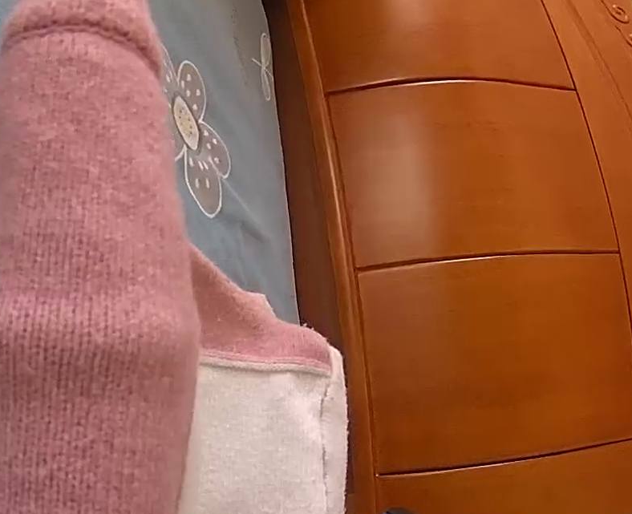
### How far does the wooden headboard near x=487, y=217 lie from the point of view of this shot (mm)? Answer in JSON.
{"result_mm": 771}

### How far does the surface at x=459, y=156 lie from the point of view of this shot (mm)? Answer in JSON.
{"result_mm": 790}

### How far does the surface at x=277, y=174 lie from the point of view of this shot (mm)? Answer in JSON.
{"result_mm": 748}

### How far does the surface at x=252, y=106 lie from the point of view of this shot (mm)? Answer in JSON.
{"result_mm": 687}

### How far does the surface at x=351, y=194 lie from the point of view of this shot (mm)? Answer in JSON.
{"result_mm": 784}

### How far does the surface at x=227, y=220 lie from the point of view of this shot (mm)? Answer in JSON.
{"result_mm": 520}

